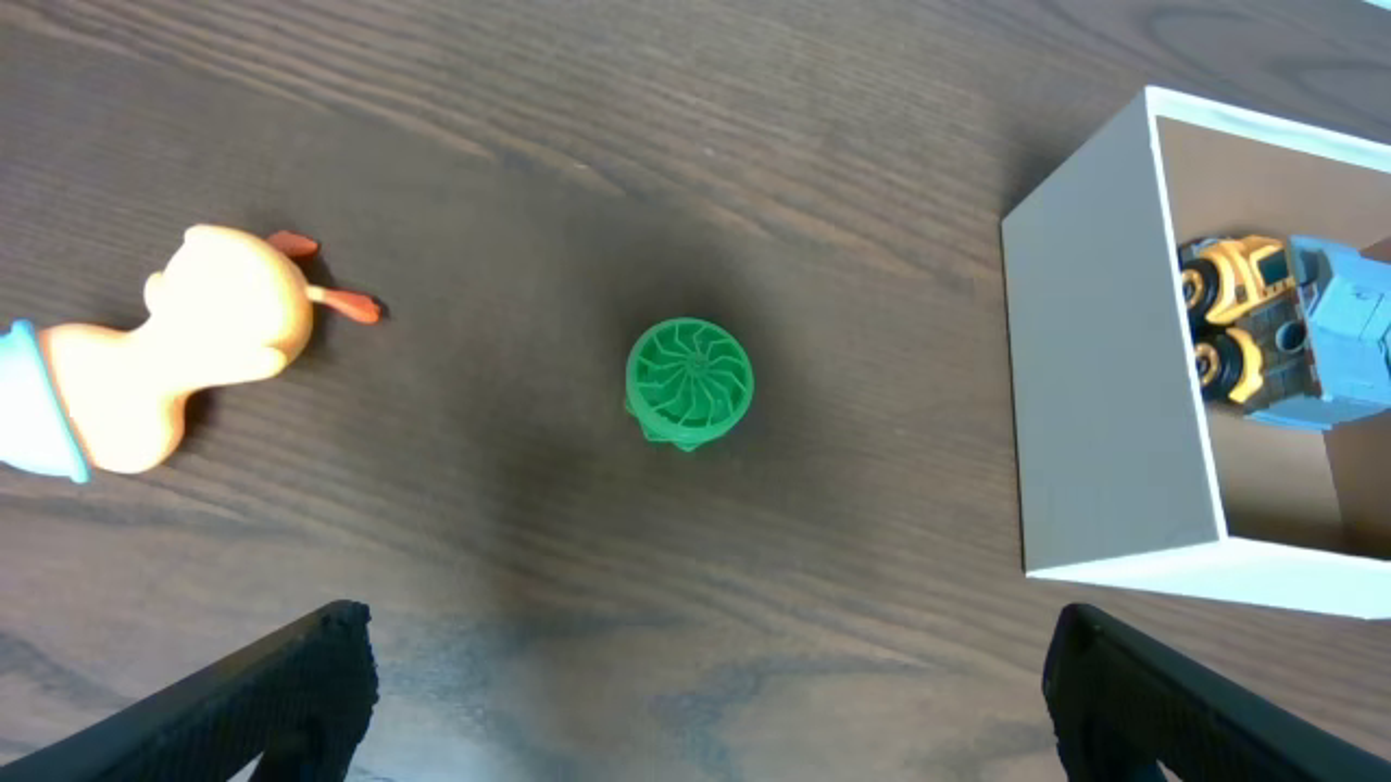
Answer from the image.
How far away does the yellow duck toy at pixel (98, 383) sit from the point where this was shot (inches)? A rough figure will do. About 9 in.
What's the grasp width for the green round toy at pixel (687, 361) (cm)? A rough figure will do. About 5 cm.
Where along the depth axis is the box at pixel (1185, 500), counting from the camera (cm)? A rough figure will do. About 23 cm.
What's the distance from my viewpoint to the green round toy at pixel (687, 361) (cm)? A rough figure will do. About 28 cm.
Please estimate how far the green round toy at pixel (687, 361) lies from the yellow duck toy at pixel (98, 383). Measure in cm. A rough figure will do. About 20 cm.
